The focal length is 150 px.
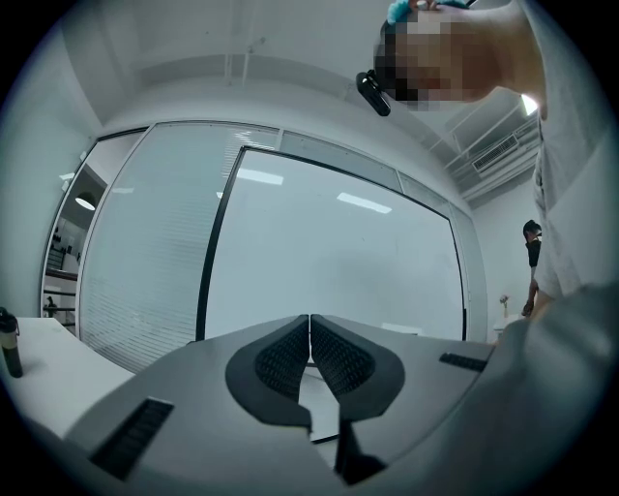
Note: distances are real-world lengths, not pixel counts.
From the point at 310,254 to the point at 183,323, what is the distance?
623mm

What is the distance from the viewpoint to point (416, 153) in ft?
4.834

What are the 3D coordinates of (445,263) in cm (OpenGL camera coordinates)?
(68.3, -8.3, -57.8)

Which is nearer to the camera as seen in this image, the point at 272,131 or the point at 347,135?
the point at 272,131

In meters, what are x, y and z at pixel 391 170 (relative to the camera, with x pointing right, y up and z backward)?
(0.771, 0.734, -1.182)

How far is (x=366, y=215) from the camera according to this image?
0.466 meters

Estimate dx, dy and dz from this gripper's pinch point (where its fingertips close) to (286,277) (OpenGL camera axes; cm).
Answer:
(-6.1, -1.6, -22.3)

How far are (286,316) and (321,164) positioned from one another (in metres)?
0.481

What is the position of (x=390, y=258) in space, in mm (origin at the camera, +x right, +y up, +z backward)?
(270, -36, -453)

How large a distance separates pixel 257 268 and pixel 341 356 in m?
0.280

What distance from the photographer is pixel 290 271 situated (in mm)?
339

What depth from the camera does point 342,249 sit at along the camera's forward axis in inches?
15.81

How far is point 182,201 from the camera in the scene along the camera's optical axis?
1.919ft

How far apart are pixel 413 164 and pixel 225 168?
1.879 metres

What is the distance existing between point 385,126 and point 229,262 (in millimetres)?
2190

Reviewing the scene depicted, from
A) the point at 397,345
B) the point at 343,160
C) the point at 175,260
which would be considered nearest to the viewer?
the point at 397,345

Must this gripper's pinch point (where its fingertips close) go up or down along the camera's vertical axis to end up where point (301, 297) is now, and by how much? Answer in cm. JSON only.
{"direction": "down", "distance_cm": 6.5}

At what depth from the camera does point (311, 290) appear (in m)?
0.344

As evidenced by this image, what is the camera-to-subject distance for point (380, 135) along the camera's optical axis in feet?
4.202

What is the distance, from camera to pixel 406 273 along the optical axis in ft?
1.519

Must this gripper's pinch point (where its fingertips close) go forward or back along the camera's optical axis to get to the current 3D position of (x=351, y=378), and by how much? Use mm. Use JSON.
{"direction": "back", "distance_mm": 47}

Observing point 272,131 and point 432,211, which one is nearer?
point 432,211

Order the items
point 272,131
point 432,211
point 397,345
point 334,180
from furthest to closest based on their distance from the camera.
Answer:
1. point 272,131
2. point 432,211
3. point 334,180
4. point 397,345

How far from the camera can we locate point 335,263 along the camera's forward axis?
382 mm

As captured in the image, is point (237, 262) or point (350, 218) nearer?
point (237, 262)

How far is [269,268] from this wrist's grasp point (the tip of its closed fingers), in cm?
23.8

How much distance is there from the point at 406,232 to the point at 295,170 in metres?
0.477
